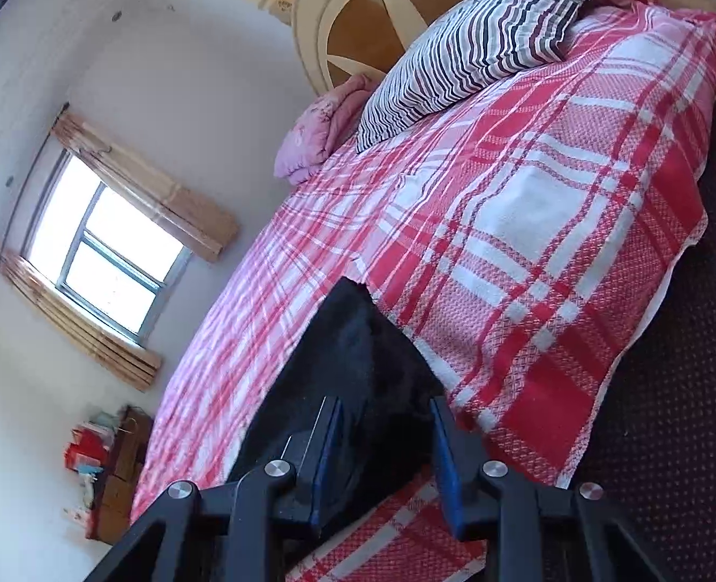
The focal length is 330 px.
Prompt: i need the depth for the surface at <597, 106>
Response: The surface at <597, 106> sits about 11.6 cm away.

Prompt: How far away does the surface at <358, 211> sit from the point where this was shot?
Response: The depth is 50.4 cm.

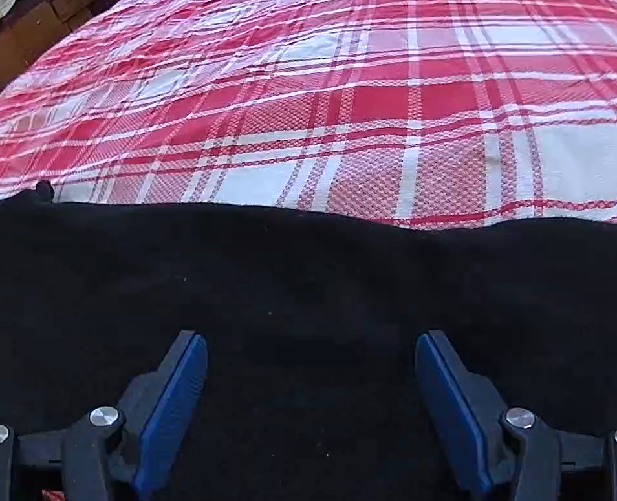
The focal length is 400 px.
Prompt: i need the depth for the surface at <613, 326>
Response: The surface at <613, 326> sits about 9.6 cm away.

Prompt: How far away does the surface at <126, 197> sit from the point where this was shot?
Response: The depth is 24.2 cm.

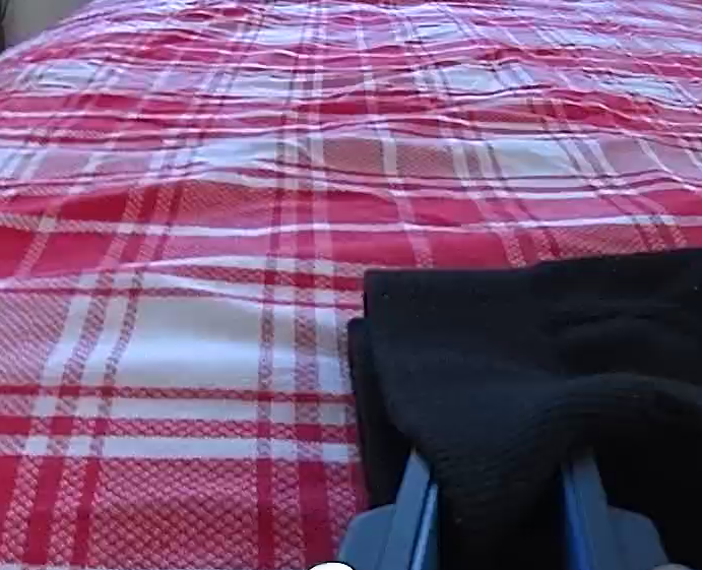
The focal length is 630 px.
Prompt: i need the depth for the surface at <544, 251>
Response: The surface at <544, 251> sits about 25.2 cm away.

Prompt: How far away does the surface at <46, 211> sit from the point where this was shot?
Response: The depth is 26.0 cm.

